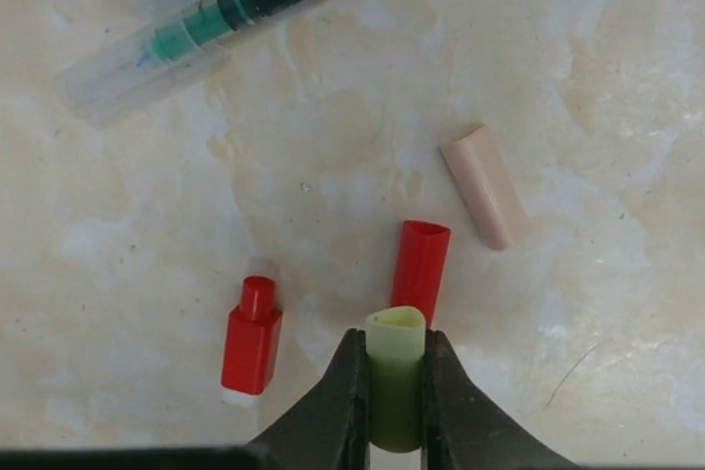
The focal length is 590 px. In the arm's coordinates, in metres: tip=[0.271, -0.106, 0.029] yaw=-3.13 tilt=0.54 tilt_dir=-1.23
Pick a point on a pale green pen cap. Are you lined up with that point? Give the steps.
Pale green pen cap: pixel (396, 378)
Where the gripper would land: (399, 347)
Gap right in the picture ≈ 0.002 m
Gap up in the picture ≈ 0.002 m
Picture right, in the arm's axes = (cos(yaw), sin(yaw)) = (cos(-3.13), sin(-3.13)) = (-1.000, -0.012)
Picture up, in the arm's axes = (-sin(yaw), cos(yaw)) = (0.012, -1.000)
Move = gap right · picture right + gap up · picture up = 0.002 · (-1.000, -0.012) + 0.002 · (0.012, -1.000) = (-0.002, -0.002) m
New position = tip + move = (0.271, -0.106) + (-0.002, -0.002) = (0.269, -0.108) m
Distance to move = √((-0.002)² + (-0.002)²) = 0.003 m
Lined up (within 0.02 m)? 0.003 < 0.02, so yes
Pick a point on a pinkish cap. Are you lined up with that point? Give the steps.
Pinkish cap: pixel (485, 187)
Where the gripper would land: (399, 347)
Gap right in the picture ≈ 0.018 m
Gap up in the picture ≈ 0.038 m
Picture right, in the arm's axes = (cos(yaw), sin(yaw)) = (cos(-3.13), sin(-3.13)) = (-1.000, -0.012)
Picture up, in the arm's axes = (-sin(yaw), cos(yaw)) = (0.012, -1.000)
Move = gap right · picture right + gap up · picture up = 0.018 · (-1.000, -0.012) + 0.038 · (0.012, -1.000) = (-0.018, -0.038) m
New position = tip + move = (0.271, -0.106) + (-0.018, -0.038) = (0.253, -0.144) m
Distance to move = √((-0.018)² + (-0.038)²) = 0.042 m
Lined up (within 0.02 m)? 0.042 ≥ 0.02, so no
